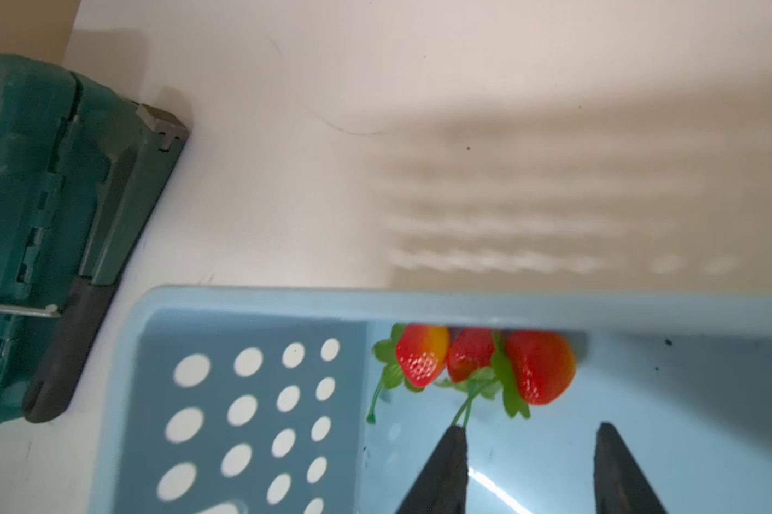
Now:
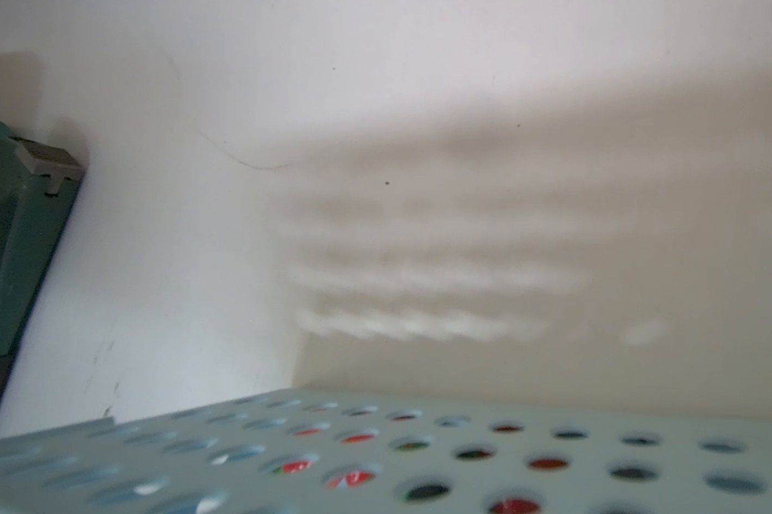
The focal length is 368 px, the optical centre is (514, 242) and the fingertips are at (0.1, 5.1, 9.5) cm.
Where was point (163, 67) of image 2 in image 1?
[267, 49]
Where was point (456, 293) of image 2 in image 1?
[525, 236]
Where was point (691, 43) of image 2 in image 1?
[718, 51]
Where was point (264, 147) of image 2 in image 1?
[359, 118]
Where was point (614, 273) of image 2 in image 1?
[652, 222]
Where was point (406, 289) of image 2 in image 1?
[483, 233]
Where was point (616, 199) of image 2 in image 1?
[656, 168]
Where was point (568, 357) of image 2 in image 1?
[614, 283]
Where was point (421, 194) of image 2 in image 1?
[497, 161]
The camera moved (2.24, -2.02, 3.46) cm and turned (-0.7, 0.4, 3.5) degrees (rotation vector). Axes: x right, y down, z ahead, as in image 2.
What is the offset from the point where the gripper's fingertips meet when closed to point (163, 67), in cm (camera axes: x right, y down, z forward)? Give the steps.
Match in image 1: (267, 49)
Lens distortion: small
With the camera's turn undone = (267, 49) rotated by (0.7, -0.4, -3.5) degrees = (250, 58)
Parallax in x = 250 − 163 = 87 px
Pixels from centre = 250 − 514 = -264 px
Depth = (focal length × move right − pixels from centre × move ahead) / parallax = (368 × 2.24 − (-264) × 3.46) / 87 = (824.32 − (-913.44)) / 87 = 1737.76 / 87 = 20.0 cm
Right of the camera ≈ -19.2 cm
Down from the camera ≈ -8.9 cm
From the fingertips = (right, down, depth) − fingertips = (-19.2, -8.9, 20.0) − (0.1, 5.1, 9.5) = (-19.3, -14.0, 10.5) cm
Is that point where the fingertips would close? no
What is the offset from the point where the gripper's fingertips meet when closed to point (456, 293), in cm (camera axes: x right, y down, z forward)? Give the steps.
Match in image 1: (525, 236)
Lens distortion: small
With the camera's turn undone = (525, 236) rotated by (0.7, -0.4, -3.5) degrees = (522, 231)
Parallax in x = 522 − 456 = 66 px
Pixels from centre = 522 − 514 = 8 px
Depth = (focal length × move right − pixels from centre × move ahead) / parallax = (368 × 2.24 − 8 × 3.46) / 66 = (824.32 − 27.68) / 66 = 796.64 / 66 = 12.1 cm
Right of the camera = (x − centre x) × depth / focal length = (456 − 514) × 12.1 / 368 = -1.9 cm
Down from the camera = (y − centre y) × depth / focal length = (293 − 242) × 12.1 / 368 = 1.7 cm
From the fingertips = (right, down, depth) − fingertips = (-1.9, 1.7, 12.1) − (0.1, 5.1, 9.5) = (-2.0, -3.4, 2.6) cm
Is that point where the fingertips would close? no
